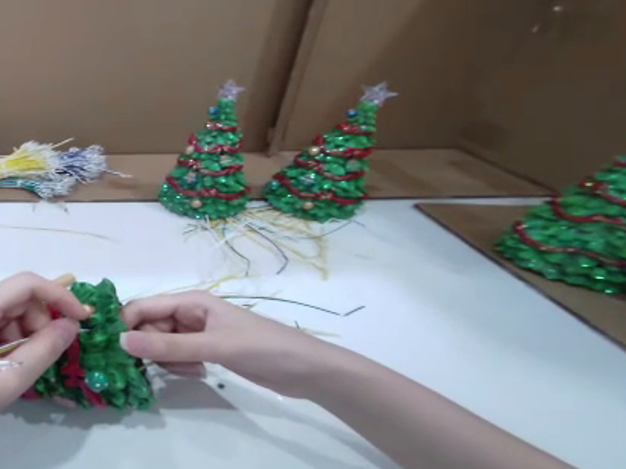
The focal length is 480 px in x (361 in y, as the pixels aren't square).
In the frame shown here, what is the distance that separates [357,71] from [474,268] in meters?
0.39

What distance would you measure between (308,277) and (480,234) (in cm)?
22.2

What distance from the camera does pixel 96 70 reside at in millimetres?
591

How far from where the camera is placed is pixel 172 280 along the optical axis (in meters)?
0.46

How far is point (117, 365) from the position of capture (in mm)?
276

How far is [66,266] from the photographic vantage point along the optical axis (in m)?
0.43

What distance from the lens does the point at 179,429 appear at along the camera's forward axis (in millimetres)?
331

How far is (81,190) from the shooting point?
558mm

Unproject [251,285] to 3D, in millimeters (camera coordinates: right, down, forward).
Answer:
(-48, 62, 489)

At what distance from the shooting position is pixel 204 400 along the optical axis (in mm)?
358

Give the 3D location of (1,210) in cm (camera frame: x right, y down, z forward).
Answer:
(-32.0, -2.3, 48.7)

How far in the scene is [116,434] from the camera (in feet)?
1.01

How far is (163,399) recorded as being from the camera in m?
0.35

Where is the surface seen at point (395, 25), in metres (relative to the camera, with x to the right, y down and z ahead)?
(0.110, -0.363, 0.746)

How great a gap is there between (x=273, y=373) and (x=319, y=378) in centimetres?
2.2
